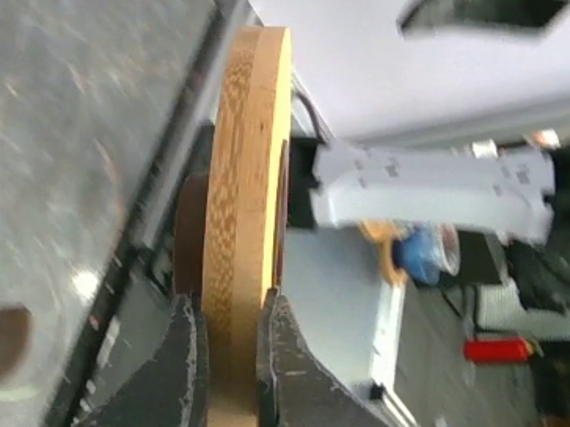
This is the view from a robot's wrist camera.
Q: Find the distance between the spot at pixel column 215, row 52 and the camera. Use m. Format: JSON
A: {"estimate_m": 0.773}
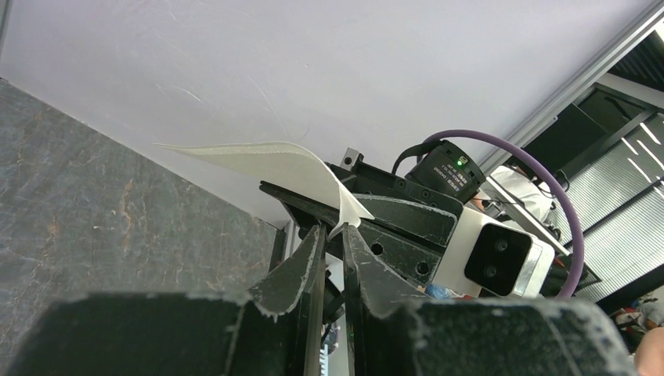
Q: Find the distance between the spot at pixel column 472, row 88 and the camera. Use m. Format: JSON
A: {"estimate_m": 0.752}
